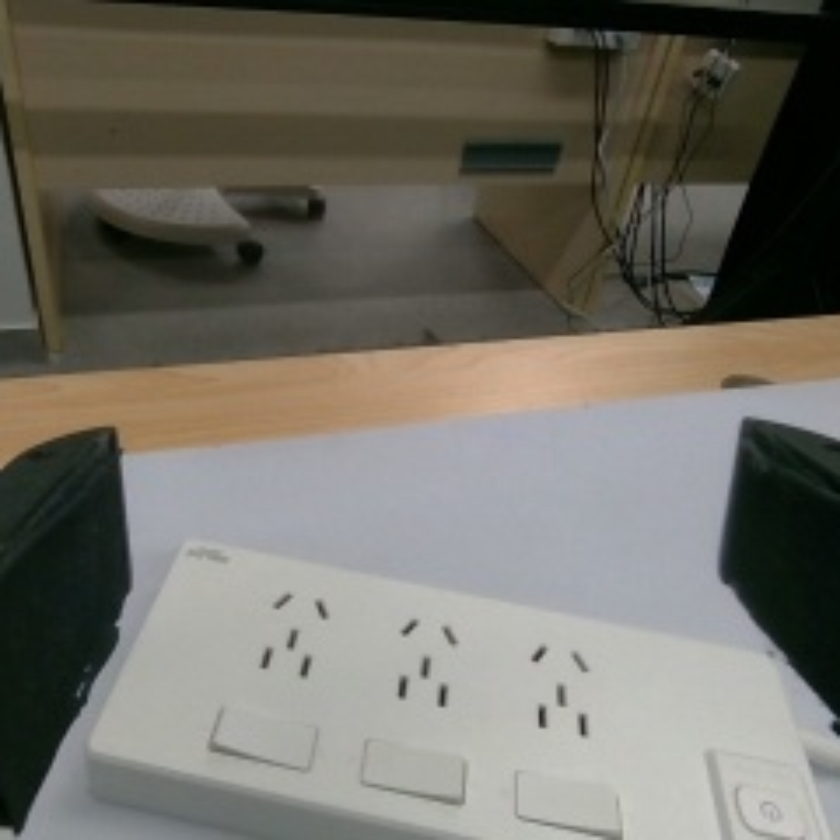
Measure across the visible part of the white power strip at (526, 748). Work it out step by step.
Physical size: about 21.3 cm
Endpoints: (122, 668), (819, 807)
Apparent size = sqrt((819 - 122)^2 + (807 - 668)^2) = 711 px
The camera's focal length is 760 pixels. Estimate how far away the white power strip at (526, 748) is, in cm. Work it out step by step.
Depth = focal length * physical size / apparent size = 760 * 21.3 / 711 = 22.8 cm
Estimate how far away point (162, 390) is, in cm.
42.0
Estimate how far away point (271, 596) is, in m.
0.260
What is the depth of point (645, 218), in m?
1.682
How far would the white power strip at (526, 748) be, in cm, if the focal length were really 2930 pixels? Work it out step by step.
Depth = focal length * physical size / apparent size = 2930 * 21.3 / 711 = 87.8 cm
